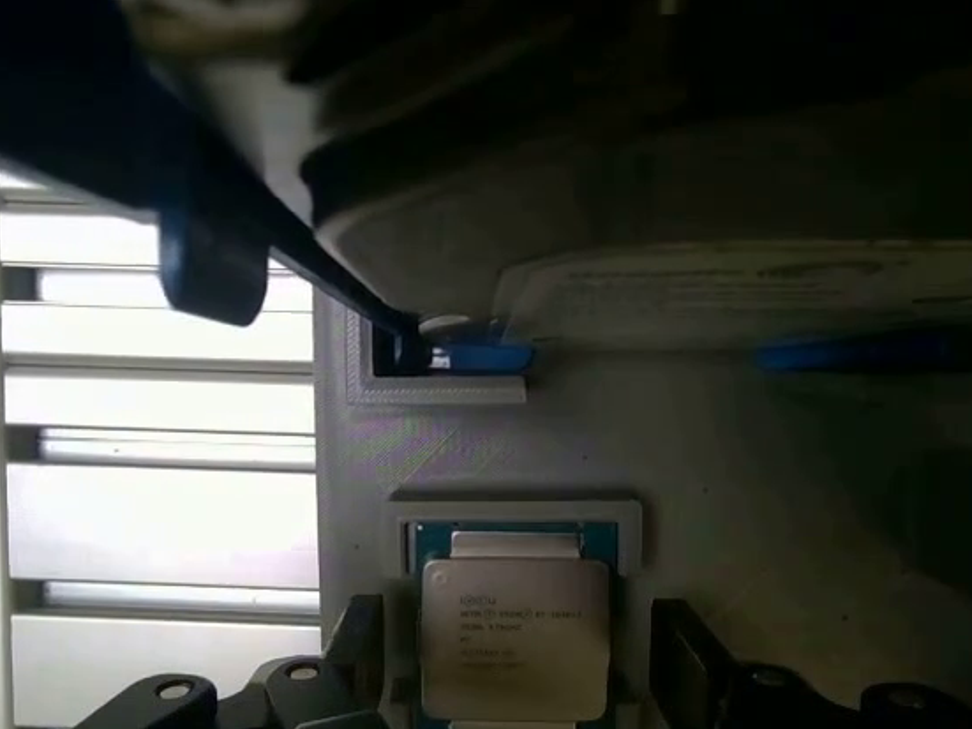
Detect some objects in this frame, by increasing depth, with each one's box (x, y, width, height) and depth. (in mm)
1. silver computer processor: [420, 554, 190, 170]; 154 mm
2. white louvered panel: [2, 302, 310, 69]; 173 mm
3. white louvered panel: [4, 367, 310, 67]; 174 mm
4. white louvered panel: [7, 464, 311, 126]; 176 mm
5. white louvered panel: [12, 614, 309, 113]; 179 mm

